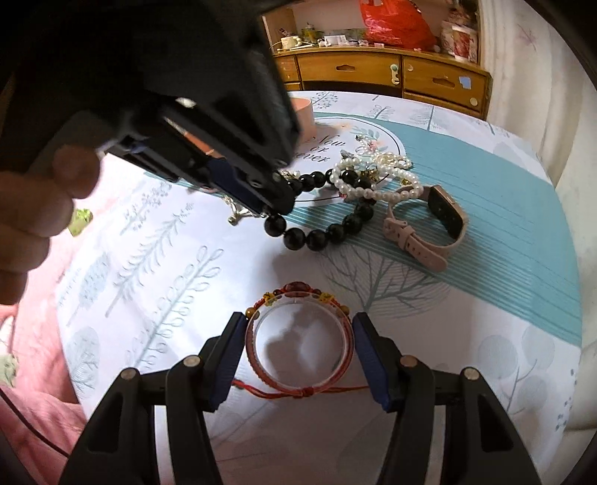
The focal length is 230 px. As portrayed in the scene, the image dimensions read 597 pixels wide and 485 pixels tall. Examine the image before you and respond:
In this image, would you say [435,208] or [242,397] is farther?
[435,208]

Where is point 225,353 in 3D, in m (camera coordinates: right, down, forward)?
(-0.030, 0.039, 0.083)

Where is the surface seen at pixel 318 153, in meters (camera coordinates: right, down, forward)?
(0.022, -0.121, 0.248)

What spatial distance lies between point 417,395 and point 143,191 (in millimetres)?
421

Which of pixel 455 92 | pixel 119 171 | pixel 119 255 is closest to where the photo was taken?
pixel 119 255

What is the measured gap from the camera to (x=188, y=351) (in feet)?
0.47

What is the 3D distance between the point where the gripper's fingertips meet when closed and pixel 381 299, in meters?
0.05

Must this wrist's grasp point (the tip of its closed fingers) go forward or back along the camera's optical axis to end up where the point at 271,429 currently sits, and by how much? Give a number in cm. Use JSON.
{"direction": "back", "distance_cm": 2.3}

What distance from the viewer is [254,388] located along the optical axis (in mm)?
123

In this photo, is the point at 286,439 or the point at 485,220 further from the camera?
the point at 485,220

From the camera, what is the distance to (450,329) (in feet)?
0.39

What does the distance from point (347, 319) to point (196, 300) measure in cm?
11.7

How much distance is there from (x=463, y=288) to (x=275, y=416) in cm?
14.9

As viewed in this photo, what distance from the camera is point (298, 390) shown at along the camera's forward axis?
0.345ft

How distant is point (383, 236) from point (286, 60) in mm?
1130

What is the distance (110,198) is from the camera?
349 mm

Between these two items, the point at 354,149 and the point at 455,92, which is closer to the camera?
the point at 354,149

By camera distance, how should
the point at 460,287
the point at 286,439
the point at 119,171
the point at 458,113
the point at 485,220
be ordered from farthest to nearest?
1. the point at 119,171
2. the point at 458,113
3. the point at 485,220
4. the point at 460,287
5. the point at 286,439

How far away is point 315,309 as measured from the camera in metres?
0.14

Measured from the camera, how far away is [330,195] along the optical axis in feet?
0.66

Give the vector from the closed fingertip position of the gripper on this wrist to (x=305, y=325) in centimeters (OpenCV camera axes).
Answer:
(0.3, 0.7, 1.1)

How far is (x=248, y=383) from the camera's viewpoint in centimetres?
12.5

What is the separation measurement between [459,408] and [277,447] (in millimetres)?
103

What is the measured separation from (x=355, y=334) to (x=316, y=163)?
7.46 inches

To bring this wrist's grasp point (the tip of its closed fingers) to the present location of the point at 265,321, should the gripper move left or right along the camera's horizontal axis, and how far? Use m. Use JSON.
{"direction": "left", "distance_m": 0.024}

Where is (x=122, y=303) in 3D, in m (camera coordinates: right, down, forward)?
(-0.186, 0.049, 0.182)

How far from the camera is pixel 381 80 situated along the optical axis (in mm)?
671
